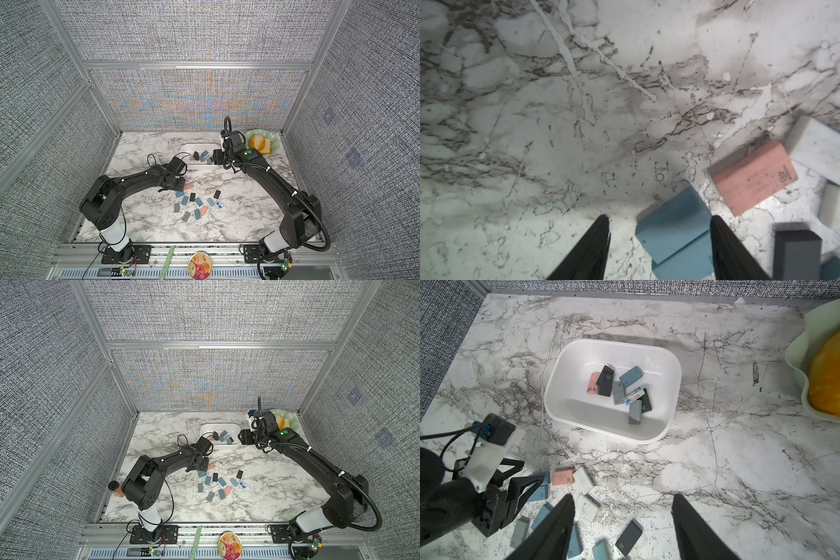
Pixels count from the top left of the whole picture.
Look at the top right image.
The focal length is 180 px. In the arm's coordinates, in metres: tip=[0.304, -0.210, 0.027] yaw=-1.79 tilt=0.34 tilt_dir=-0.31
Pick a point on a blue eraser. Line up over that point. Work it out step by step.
Blue eraser: pixel (671, 225)
Going straight down, the gripper lands at: (655, 205)
Error right in the picture ≈ 0.010 m
Error up in the picture ≈ -0.008 m
Picture right, in the arm's axes = (cos(yaw), sin(yaw)) = (cos(-1.79), sin(-1.79)) = (-0.217, -0.976)
Picture up, in the arm's axes = (-sin(yaw), cos(yaw)) = (0.976, -0.217)
Move = error right · picture right + error up · picture up = 0.010 · (-0.217, -0.976) + (-0.008) · (0.976, -0.217) = (-0.010, -0.008) m
Goal = tip + move = (0.304, -0.210) + (-0.010, -0.008) = (0.294, -0.218) m
Distance to move = √((-0.010)² + (-0.008)²) = 0.013 m
Already lined up (within 0.02 m)? 0.013 < 0.02, so yes
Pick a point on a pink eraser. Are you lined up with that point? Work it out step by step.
Pink eraser: pixel (753, 176)
Going straight down, the gripper lands at: (655, 205)
Error right in the picture ≈ 0.056 m
Error up in the picture ≈ 0.021 m
Picture right, in the arm's axes = (cos(yaw), sin(yaw)) = (cos(-1.79), sin(-1.79)) = (-0.217, -0.976)
Picture up, in the arm's axes = (-sin(yaw), cos(yaw)) = (0.976, -0.217)
Move = error right · picture right + error up · picture up = 0.056 · (-0.217, -0.976) + 0.021 · (0.976, -0.217) = (0.008, -0.059) m
Goal = tip + move = (0.304, -0.210) + (0.008, -0.059) = (0.312, -0.269) m
Distance to move = √(0.008² + (-0.059)²) = 0.060 m
Lined up (within 0.02 m)? 0.060 ≥ 0.02, so no
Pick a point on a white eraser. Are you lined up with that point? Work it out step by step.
White eraser: pixel (828, 150)
Going straight down, the gripper lands at: (655, 205)
Error right in the picture ≈ 0.097 m
Error up in the picture ≈ 0.035 m
Picture right, in the arm's axes = (cos(yaw), sin(yaw)) = (cos(-1.79), sin(-1.79)) = (-0.217, -0.976)
Picture up, in the arm's axes = (-sin(yaw), cos(yaw)) = (0.976, -0.217)
Move = error right · picture right + error up · picture up = 0.097 · (-0.217, -0.976) + 0.035 · (0.976, -0.217) = (0.013, -0.102) m
Goal = tip + move = (0.304, -0.210) + (0.013, -0.102) = (0.317, -0.312) m
Distance to move = √(0.013² + (-0.102)²) = 0.103 m
Lined up (within 0.02 m)? 0.103 ≥ 0.02, so no
